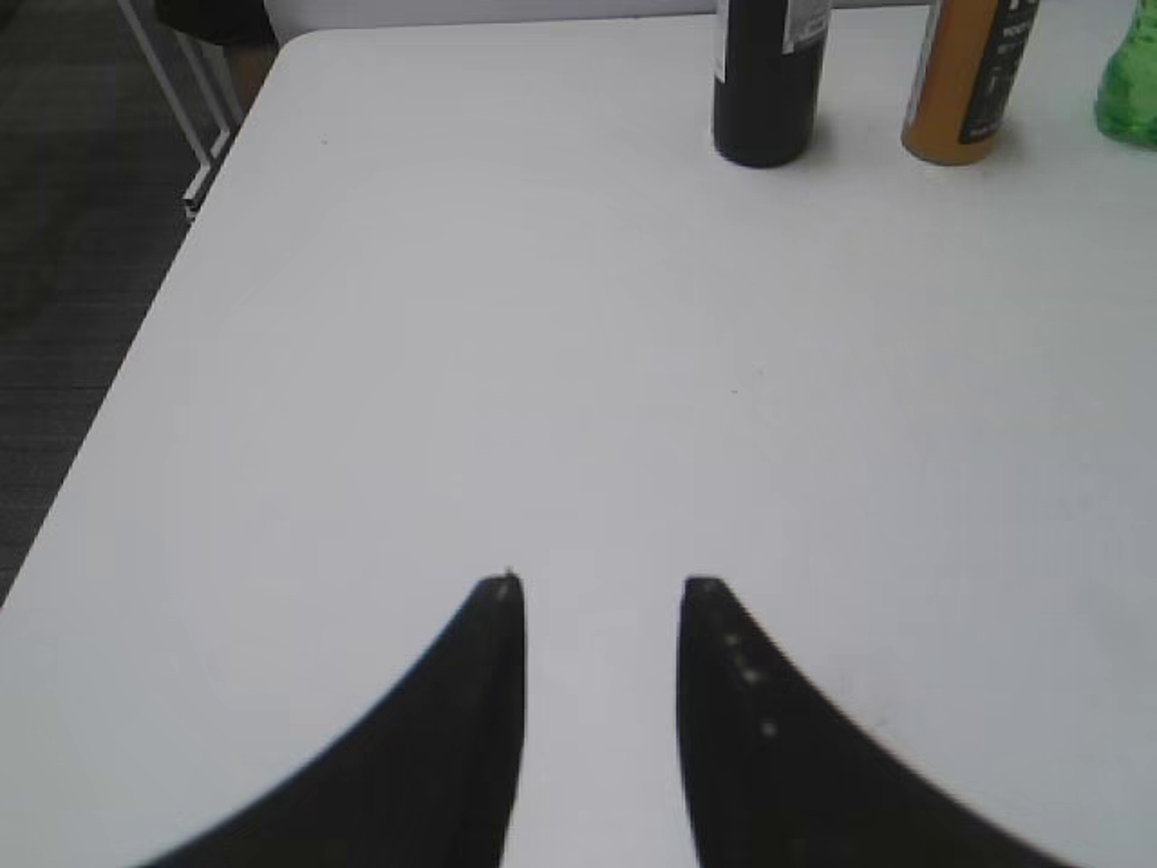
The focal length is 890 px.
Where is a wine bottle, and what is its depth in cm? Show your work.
Location: (772, 84)
Edges: (715, 81), (818, 85)
Apparent size = √((818 - 715)² + (85 - 81)²) = 103 px
Actual size ≈ 5.6 cm
Depth = focal length · actual size / apparent size = 890 · 5.6 / 103 = 48.4 cm
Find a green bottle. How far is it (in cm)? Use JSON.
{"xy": [1132, 91], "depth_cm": 49.8}
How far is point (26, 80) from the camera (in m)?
2.065
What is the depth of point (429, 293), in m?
0.473
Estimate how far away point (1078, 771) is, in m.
0.301
